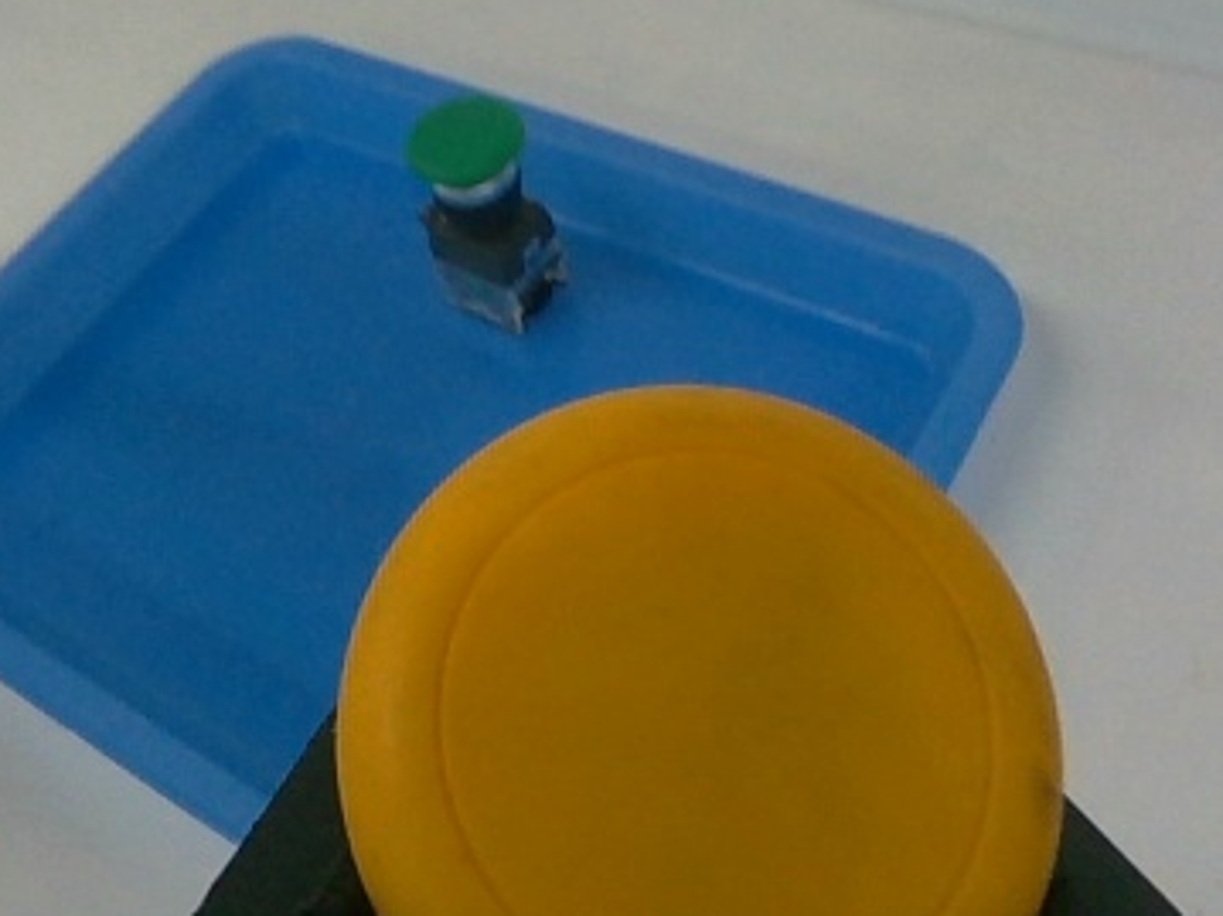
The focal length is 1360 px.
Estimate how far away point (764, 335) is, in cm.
44.6
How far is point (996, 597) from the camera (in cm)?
7.6
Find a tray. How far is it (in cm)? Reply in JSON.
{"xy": [137, 478], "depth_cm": 45.6}
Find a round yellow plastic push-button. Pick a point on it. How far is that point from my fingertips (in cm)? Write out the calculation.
Where the fingertips would meet: at (635, 668), depth ≈ 10.1 cm
Round yellow plastic push-button: at (696, 723), depth ≈ 7.0 cm
Ahead = object depth - fingertip depth = 7.0 - 10.1 = -3.1 cm
Right of the fingertips ≈ 0.0 cm
Down from the fingertips ≈ -0.4 cm
Straight-line distance = √(ahead² + right² + down²) = √((-3.1)² + 0.0² + (-0.4)²) = 3.1 cm
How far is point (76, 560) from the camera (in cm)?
44.0
